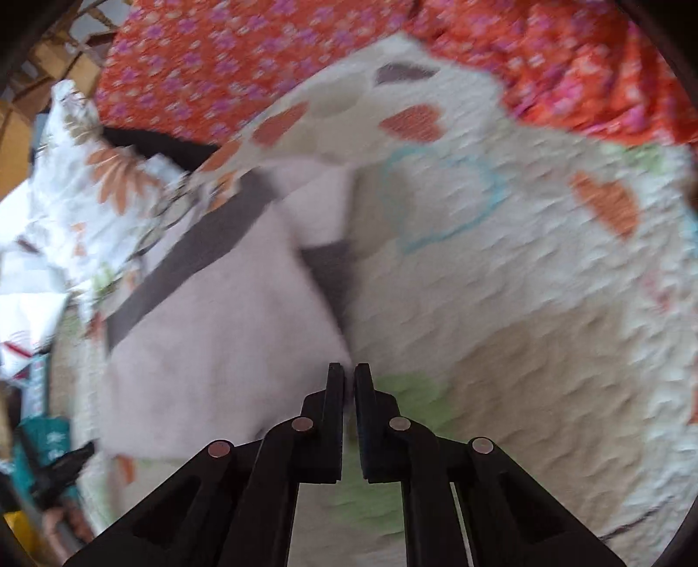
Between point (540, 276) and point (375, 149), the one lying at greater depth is point (375, 149).
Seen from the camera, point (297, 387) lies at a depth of 146 mm.
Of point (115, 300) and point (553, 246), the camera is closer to point (553, 246).
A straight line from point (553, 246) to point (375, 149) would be 157 mm long.
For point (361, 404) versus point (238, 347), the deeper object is point (238, 347).
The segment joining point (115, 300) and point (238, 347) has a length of 425 mm.
